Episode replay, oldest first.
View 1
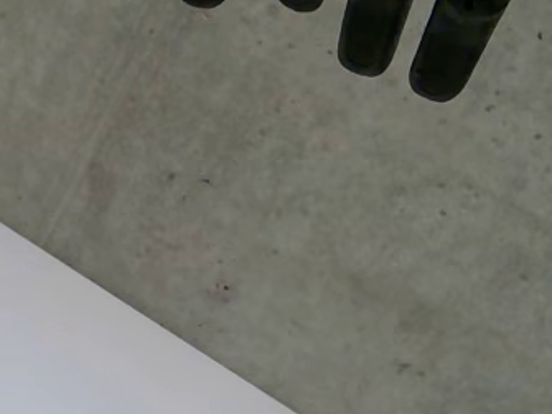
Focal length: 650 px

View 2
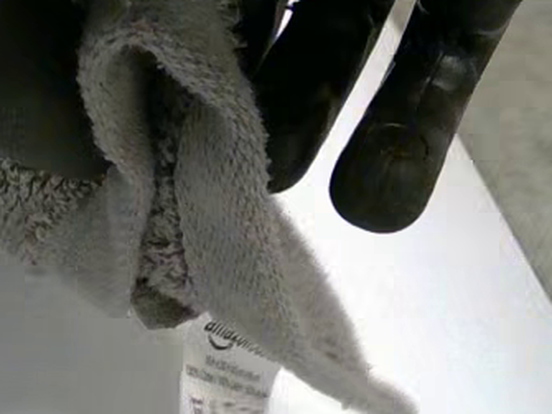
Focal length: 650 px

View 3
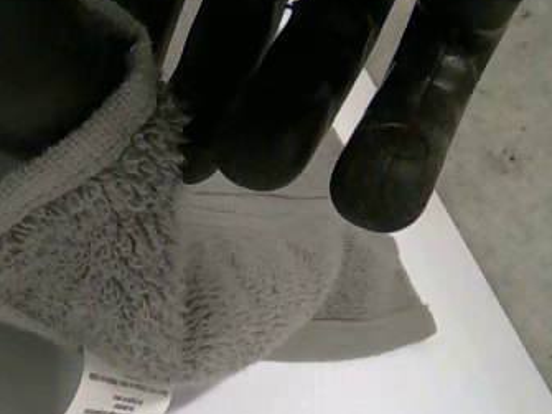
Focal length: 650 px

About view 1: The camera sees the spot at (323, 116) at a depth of 674 millimeters.
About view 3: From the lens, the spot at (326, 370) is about 317 millimeters away.
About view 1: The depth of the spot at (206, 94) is 685 millimeters.
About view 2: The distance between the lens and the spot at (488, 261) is 587 millimeters.
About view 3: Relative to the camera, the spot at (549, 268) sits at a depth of 662 millimeters.
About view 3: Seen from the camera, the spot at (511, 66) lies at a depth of 667 millimeters.
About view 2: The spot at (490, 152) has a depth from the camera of 688 millimeters.
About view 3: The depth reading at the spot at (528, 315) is 673 millimeters.
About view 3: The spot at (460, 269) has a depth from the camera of 628 millimeters.
